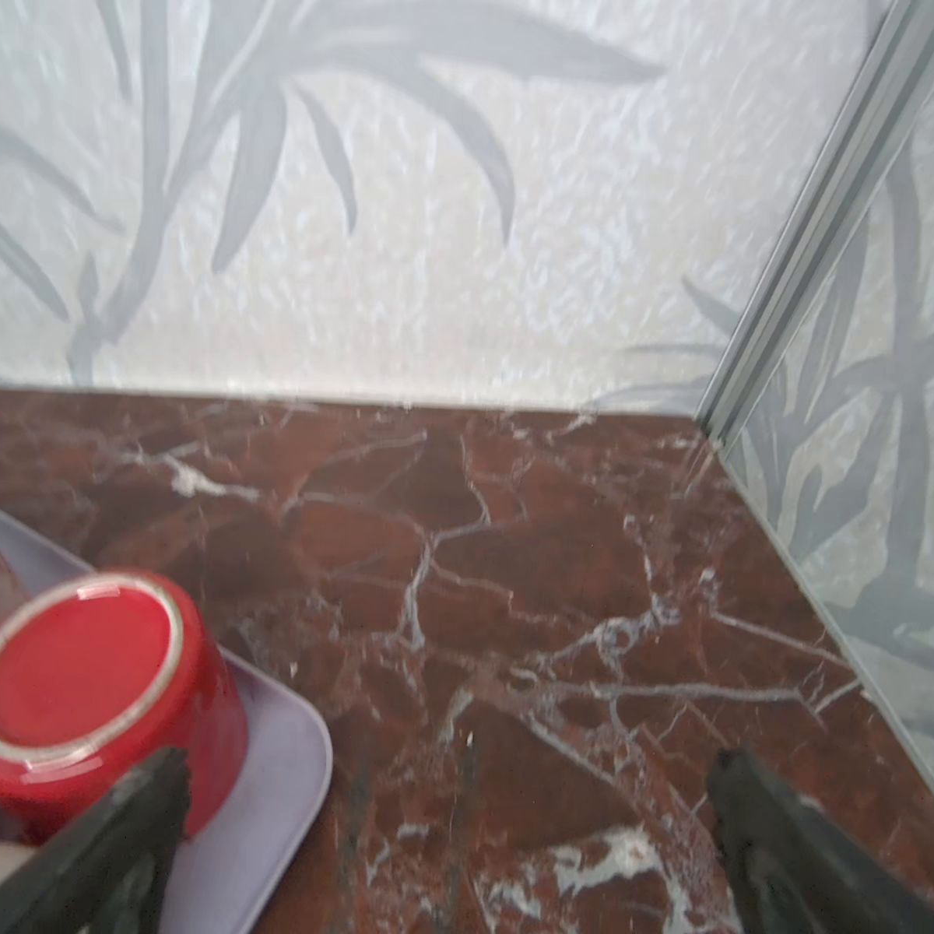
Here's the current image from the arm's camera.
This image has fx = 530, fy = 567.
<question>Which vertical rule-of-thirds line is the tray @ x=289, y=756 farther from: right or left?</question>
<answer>right</answer>
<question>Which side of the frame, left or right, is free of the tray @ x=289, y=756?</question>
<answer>right</answer>
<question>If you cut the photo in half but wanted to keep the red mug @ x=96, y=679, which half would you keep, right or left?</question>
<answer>left</answer>
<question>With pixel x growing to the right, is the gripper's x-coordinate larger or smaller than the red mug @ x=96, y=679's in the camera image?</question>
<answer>larger</answer>
